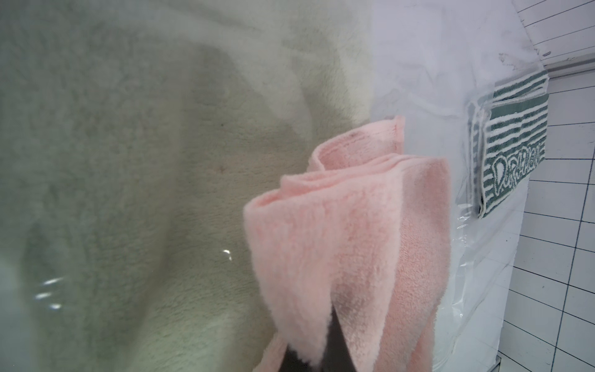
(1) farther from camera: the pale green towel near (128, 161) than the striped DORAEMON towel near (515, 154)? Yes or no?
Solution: no
